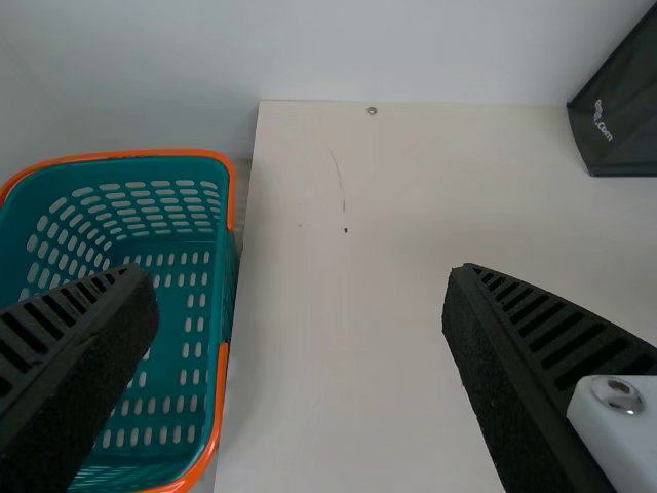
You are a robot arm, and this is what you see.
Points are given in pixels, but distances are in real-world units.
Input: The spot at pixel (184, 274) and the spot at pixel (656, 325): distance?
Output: About 0.63m
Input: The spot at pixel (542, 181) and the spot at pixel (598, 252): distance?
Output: About 0.12m
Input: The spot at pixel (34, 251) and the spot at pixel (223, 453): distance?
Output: About 0.33m
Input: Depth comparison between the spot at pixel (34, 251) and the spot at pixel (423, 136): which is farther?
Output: The spot at pixel (423, 136)
